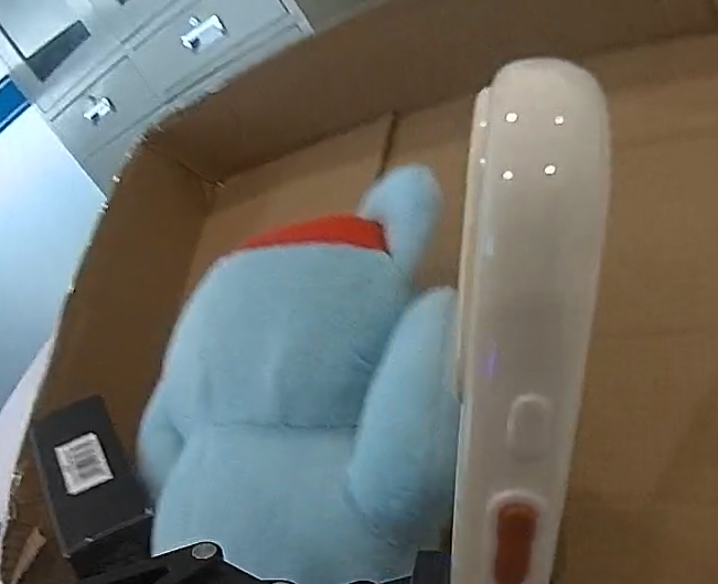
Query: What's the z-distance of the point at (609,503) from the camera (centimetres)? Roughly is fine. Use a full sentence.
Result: From where the picture was taken, the point at (609,503) is about 20 cm away.
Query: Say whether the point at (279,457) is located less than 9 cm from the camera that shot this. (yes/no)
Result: no
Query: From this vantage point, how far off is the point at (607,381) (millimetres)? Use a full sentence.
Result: The point at (607,381) is at a depth of 223 mm.
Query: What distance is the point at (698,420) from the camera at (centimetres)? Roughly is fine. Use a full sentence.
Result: Seen from the camera, the point at (698,420) lies at a depth of 20 cm.
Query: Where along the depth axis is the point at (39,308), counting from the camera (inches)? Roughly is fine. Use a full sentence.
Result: The point at (39,308) has a depth from the camera of 59 in.
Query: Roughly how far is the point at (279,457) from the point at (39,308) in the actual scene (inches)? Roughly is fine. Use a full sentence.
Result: The estimated distance from the point at (39,308) to the point at (279,457) is 58 in.
